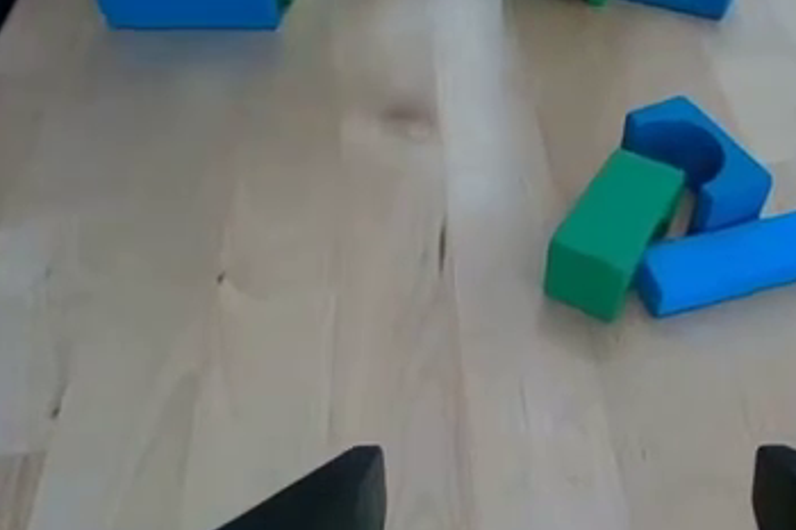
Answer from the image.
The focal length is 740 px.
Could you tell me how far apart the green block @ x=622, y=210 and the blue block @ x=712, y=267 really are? Approximately 4.0 cm.
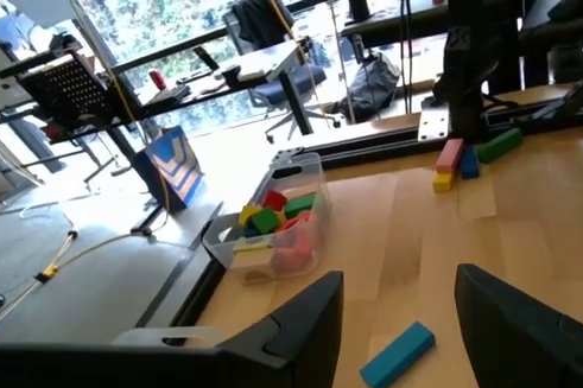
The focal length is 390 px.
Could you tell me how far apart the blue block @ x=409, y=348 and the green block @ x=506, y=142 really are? Approximately 36.6 cm.
